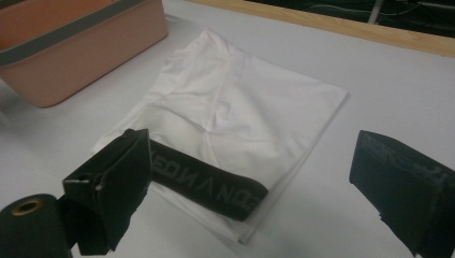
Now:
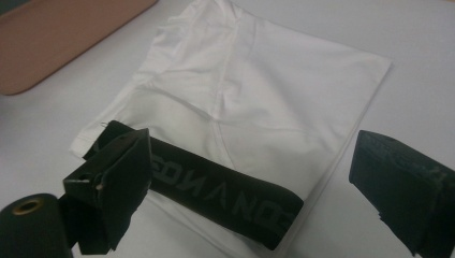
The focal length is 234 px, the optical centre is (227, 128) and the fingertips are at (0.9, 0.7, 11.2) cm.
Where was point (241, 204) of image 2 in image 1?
[223, 192]
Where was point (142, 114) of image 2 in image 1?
[151, 125]
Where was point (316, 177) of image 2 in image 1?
[280, 175]
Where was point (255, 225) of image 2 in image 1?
[232, 205]
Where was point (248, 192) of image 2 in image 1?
[228, 184]
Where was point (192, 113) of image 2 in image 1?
[190, 126]
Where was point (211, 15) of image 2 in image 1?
[210, 50]
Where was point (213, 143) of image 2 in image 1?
[205, 149]
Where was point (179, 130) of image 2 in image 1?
[179, 138]
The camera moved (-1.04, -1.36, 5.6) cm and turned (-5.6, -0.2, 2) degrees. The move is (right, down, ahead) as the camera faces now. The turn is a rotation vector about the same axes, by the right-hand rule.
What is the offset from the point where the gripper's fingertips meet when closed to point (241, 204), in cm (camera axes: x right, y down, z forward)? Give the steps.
In image 1: (223, 192)
Lens distortion: small
With the camera's turn undone = (223, 192) rotated by (5.6, 0.2, -2) degrees = (226, 168)
Disparity in y = 168 − 204 = -36 px
Pixels from centre = 168 − 128 = 40 px
Depth = (focal length × move down − pixels from centre × move ahead) ÷ disparity = (234 × (-1.36) − 40 × 5.6) ÷ (-36) = (-318.24 − 224) ÷ (-36) = -542.24 ÷ (-36) = 15.1 cm
Right of the camera = (x − centre x) × depth ÷ focal length = (241 − 227) × 15.1 ÷ 234 = 0.9 cm
Down from the camera = (y − centre y) × depth ÷ focal length = (204 − 128) × 15.1 ÷ 234 = 4.9 cm
From the fingertips = (right, down, depth) − fingertips = (0.9, 4.9, 15.1) − (0.9, 0.7, 11.2) = (0.0, 4.2, 3.9) cm
Would the fingertips close on that exact spot? no
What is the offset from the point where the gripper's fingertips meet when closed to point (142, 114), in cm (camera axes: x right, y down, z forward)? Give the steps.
In image 1: (151, 125)
Lens distortion: small
With the camera's turn undone = (151, 125) rotated by (5.6, 0.2, -2) degrees = (151, 105)
Disparity in x = 151 − 142 = 9 px, too small to triangulate
Depth by eye ≈ 19.6 cm
Right of the camera = (x − centre x) × depth ÷ focal length = (142 − 227) × 19.6 ÷ 234 = -7.1 cm
Down from the camera = (y − centre y) × depth ÷ focal length = (114 − 128) × 19.6 ÷ 234 = -1.2 cm
From the fingertips = (right, down, depth) − fingertips = (-7.1, -1.2, 19.6) − (0.9, 0.7, 11.2) = (-8.0, -1.9, 8.4) cm
Would the fingertips close on that exact spot? no
